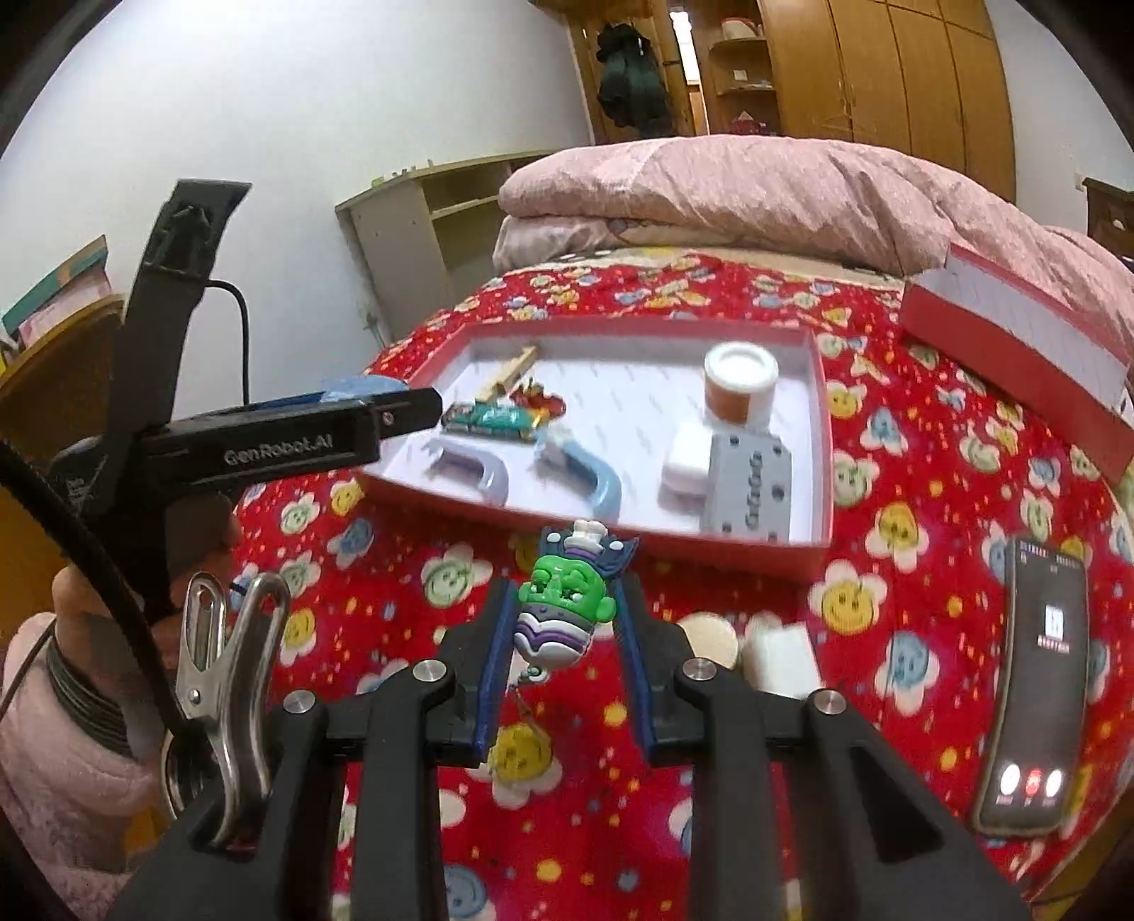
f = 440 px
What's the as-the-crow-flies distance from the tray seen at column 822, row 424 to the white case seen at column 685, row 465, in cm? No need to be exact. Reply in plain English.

From the tray seen at column 822, row 424 to the white case seen at column 685, row 465 it is 8 cm.

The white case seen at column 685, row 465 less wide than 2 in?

Yes.

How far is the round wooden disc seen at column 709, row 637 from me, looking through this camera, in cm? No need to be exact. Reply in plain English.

Looking through the camera, the round wooden disc seen at column 709, row 637 is about 16 cm away.

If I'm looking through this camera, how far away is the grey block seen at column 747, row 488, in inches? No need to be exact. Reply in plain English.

From the viewpoint of this photo, the grey block seen at column 747, row 488 is 8 in away.

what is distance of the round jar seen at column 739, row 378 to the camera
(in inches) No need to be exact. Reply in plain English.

The z-distance from the camera to the round jar seen at column 739, row 378 is 8 in.

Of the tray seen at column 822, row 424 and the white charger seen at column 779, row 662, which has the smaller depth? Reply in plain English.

In this photo, of the tray seen at column 822, row 424 and the white charger seen at column 779, row 662, the one closer to the camera is the white charger.

